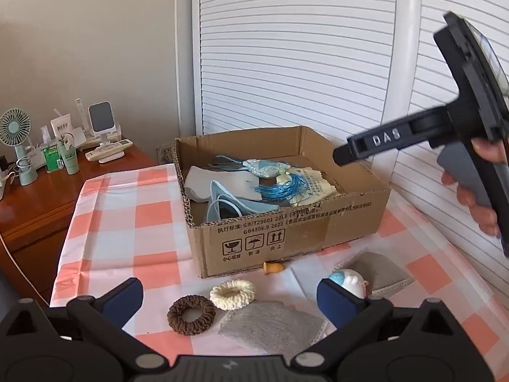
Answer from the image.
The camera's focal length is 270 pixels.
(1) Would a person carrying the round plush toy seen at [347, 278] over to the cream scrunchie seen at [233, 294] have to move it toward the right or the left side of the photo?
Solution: left
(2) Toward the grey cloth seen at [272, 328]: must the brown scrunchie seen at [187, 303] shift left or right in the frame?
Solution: right
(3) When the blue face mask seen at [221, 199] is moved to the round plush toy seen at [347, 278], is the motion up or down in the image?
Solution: down
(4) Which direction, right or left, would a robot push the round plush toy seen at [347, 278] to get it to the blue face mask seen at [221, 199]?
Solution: left
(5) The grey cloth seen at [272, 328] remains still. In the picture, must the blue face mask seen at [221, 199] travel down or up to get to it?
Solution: down
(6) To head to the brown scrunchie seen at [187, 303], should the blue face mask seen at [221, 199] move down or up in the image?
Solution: down
